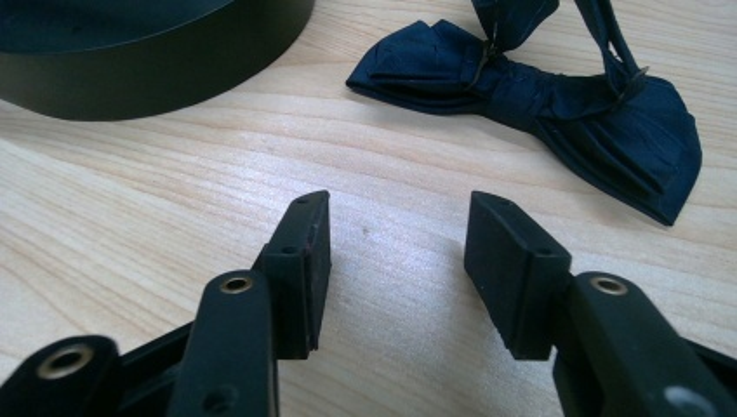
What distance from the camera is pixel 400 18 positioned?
169 millimetres

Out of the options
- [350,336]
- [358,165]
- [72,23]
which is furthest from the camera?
[72,23]

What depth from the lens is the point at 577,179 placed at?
12.4 centimetres

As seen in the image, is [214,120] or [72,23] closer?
[214,120]

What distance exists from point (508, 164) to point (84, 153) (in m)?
0.149

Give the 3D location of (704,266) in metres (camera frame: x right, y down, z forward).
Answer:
(0.097, 0.017, 0.108)

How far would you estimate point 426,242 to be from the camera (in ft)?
0.374

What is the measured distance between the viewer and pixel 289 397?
0.310 ft

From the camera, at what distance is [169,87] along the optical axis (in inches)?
5.24

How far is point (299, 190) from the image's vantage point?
0.124m

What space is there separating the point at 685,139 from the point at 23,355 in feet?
0.666

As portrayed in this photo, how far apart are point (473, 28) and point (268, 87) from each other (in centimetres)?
9.2

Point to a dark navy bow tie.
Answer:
(558, 105)

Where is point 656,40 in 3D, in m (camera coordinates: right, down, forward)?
(0.122, -0.071, 0.158)

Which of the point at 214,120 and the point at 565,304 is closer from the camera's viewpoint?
the point at 565,304

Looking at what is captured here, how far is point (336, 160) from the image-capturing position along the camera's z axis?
129 millimetres

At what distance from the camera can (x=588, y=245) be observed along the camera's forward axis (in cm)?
11.2
